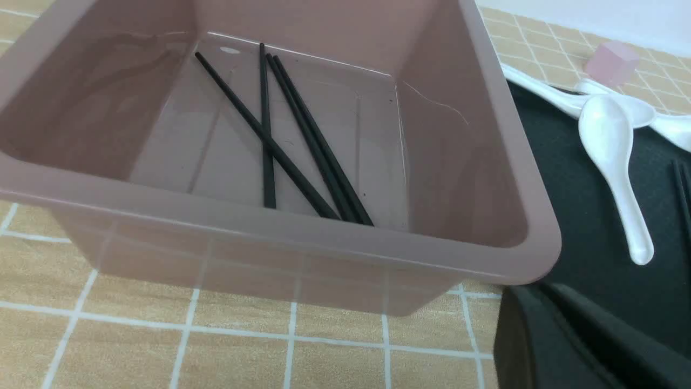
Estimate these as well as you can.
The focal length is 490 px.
- please estimate depth for the pale pink cube seen at column 611, row 61
(a) 27.6 centimetres (b) 53.1 centimetres (c) 102.1 centimetres (d) 196.3 centimetres
- (b) 53.1 centimetres
- The box seen at column 469, row 134 is how far from the camera?
(a) 27.3 centimetres (b) 15.2 centimetres
- (a) 27.3 centimetres
- So how far away from us is the spot at pixel column 224, row 194 in this picture?
(a) 49.8 centimetres (b) 28.3 centimetres
- (b) 28.3 centimetres
- Checking: how far is the spot at pixel column 273, row 256 from my camera right now?
(a) 19.6 centimetres (b) 30.6 centimetres (c) 12.6 centimetres
- (a) 19.6 centimetres
- Say how far the box seen at column 469, row 134 is from the pale pink cube seen at column 611, row 61.
(a) 35.6 centimetres (b) 24.4 centimetres
- (a) 35.6 centimetres
- I'm checking: the spot at pixel column 551, row 296 further than 20 centimetres from the camera?
(a) Yes (b) No
- (b) No
- Depth check: which is nearer the camera, the spot at pixel column 453, row 166 or the spot at pixel column 415, row 108?
(a) the spot at pixel column 453, row 166 (b) the spot at pixel column 415, row 108
- (a) the spot at pixel column 453, row 166
